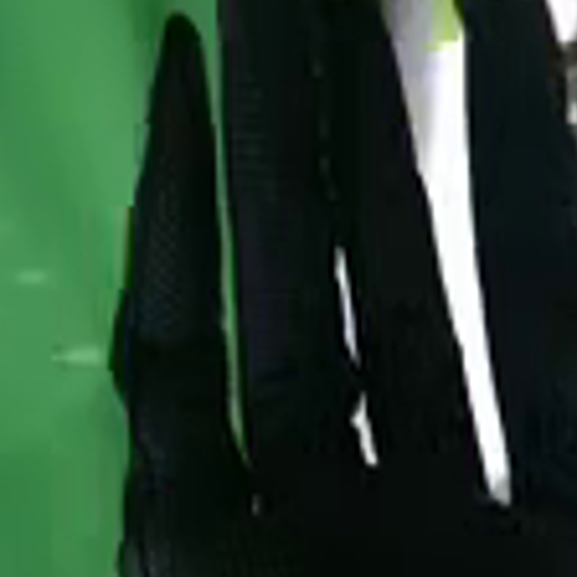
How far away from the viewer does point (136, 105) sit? 1.260 m
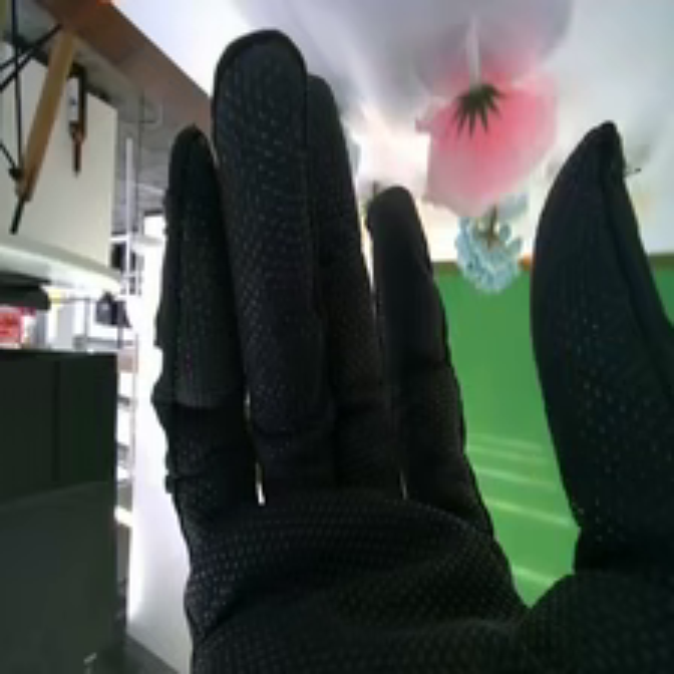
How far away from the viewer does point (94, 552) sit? 0.706 m
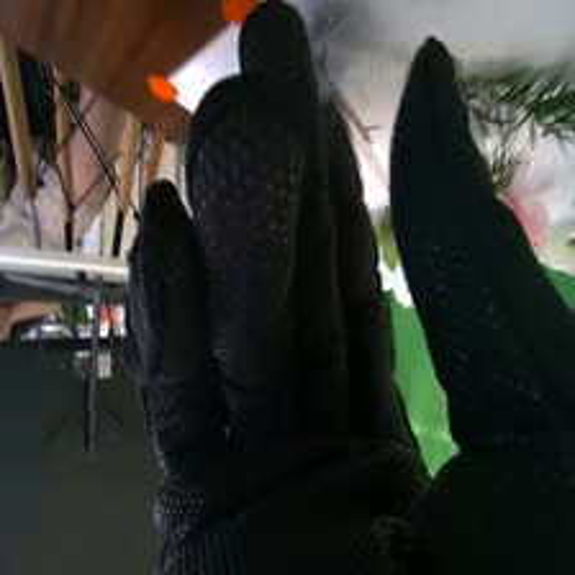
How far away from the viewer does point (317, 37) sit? 0.102 m
